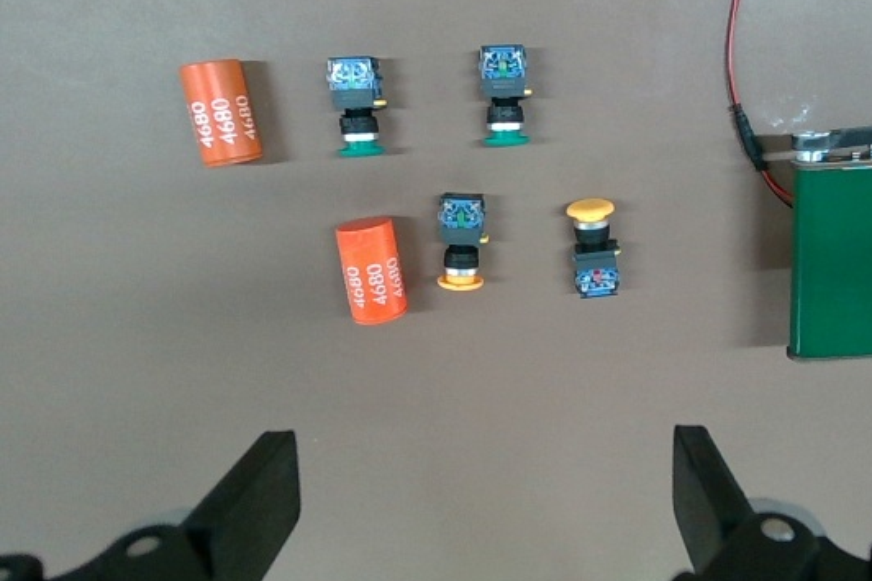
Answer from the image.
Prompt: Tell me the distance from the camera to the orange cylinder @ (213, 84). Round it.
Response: Around 0.48 metres.

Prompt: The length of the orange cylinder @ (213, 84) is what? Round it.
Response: Around 0.08 metres.

